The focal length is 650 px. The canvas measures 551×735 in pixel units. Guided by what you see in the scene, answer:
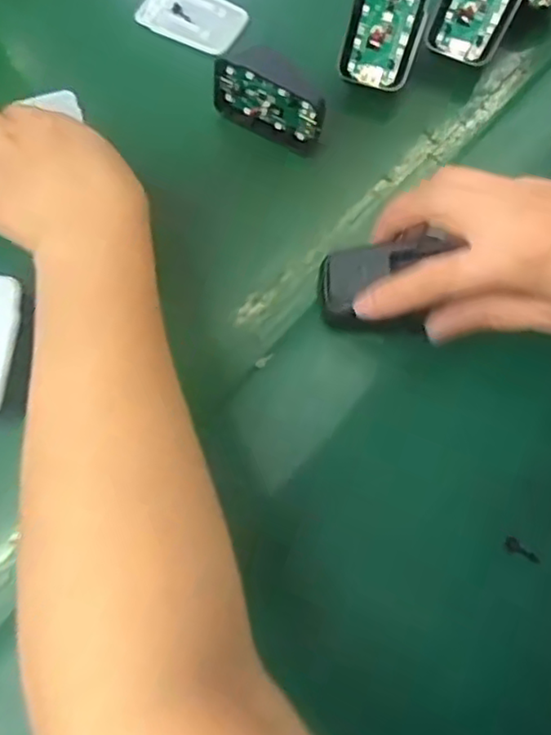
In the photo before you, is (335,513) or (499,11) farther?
(499,11)

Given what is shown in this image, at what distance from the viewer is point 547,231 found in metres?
0.261

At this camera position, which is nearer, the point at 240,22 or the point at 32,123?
the point at 32,123

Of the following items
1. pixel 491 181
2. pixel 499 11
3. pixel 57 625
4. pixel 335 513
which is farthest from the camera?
pixel 499 11

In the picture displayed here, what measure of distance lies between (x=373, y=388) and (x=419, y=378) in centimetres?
2.5

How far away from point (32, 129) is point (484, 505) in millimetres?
288

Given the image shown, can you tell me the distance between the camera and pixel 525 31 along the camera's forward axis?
16.04 inches

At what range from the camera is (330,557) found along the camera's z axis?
311mm

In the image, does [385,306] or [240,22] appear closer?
[385,306]

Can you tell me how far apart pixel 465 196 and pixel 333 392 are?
0.121 metres

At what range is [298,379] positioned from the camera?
0.345 meters

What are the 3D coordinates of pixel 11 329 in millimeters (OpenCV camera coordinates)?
(-127, -20, 321)

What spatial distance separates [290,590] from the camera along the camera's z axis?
299 mm

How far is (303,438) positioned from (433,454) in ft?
0.216

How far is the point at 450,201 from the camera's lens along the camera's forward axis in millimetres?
284

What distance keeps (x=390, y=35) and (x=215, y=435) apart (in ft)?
0.836

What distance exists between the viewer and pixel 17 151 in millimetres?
309

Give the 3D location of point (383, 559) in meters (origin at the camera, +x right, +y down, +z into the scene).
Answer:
(0.050, 0.085, 0.313)

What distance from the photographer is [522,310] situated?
287 mm

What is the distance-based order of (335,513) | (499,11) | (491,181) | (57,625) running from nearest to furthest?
(57,625) < (491,181) < (335,513) < (499,11)

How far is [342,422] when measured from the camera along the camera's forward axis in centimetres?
33.9

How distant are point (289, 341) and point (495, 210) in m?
0.130

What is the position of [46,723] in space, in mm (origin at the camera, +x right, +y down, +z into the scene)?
(-62, 95, 202)
